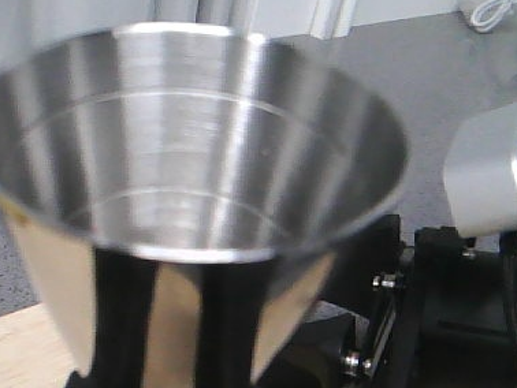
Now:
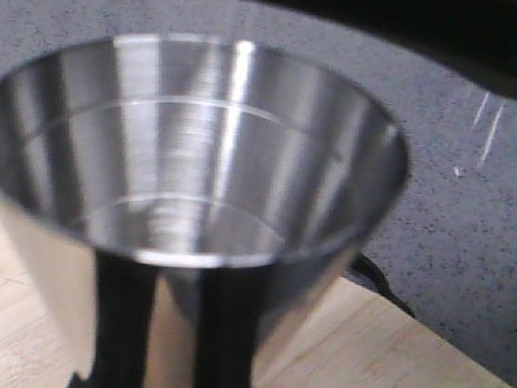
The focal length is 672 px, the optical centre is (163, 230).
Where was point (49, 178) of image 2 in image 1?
moved
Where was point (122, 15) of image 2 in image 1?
hidden
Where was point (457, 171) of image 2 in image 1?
hidden
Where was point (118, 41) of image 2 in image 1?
moved
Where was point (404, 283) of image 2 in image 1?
out of view
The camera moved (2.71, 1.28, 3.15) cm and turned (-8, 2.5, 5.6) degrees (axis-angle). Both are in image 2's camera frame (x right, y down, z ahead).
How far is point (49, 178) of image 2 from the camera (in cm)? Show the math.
Match in image 1: it moved, so can't triangulate
Depth: about 10.1 cm
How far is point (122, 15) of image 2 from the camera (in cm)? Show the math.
Match in image 1: hidden, so can't triangulate
Depth: about 54.5 cm
